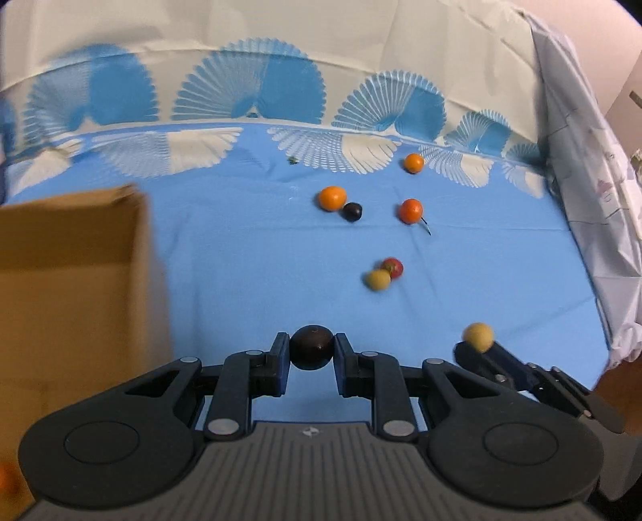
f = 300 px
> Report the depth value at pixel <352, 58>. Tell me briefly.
Roughly 43.2cm.
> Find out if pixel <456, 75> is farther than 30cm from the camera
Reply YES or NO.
YES
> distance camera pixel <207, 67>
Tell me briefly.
Depth: 37.3cm.
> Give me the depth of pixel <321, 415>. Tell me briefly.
The camera is 26.6cm from pixel <321, 415>.
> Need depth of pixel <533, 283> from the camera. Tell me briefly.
45.1cm, roughly.
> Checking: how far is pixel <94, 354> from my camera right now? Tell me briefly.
21.5cm or so.
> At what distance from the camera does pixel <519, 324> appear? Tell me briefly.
38.8cm, roughly.
